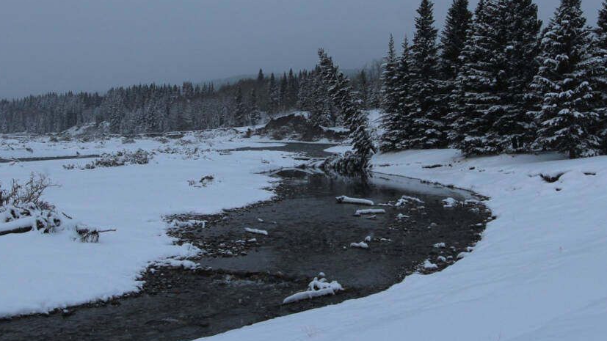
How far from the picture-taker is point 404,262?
9.75 m

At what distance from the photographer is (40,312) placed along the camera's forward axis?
6703 millimetres

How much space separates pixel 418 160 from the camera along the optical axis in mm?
34541

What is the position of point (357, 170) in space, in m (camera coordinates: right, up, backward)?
(5.52, 0.00, -35.51)

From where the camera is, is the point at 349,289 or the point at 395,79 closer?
the point at 349,289

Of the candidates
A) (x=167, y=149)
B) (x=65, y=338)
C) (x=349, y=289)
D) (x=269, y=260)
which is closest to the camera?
(x=65, y=338)

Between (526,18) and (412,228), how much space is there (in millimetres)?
23797

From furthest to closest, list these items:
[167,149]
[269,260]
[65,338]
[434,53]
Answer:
1. [167,149]
2. [434,53]
3. [269,260]
4. [65,338]

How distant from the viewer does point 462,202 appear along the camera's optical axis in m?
17.8

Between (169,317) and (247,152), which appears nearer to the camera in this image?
(169,317)

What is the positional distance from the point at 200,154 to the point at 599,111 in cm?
3877

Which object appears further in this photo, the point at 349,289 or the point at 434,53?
the point at 434,53

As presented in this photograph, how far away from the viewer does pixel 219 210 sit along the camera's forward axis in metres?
16.0

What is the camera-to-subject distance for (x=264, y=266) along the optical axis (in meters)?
9.57

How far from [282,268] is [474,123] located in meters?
24.8

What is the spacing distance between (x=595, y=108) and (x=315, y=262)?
813 inches

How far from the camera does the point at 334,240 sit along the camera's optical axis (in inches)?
471

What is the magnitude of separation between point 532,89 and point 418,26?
17513mm

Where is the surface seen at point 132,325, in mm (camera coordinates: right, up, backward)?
(-3190, -2904, -6436)

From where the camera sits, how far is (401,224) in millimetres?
13969

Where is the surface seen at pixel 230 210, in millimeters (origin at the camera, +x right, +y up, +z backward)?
(-3475, -1879, -16328)

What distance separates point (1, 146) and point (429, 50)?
194ft

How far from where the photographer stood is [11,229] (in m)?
9.10
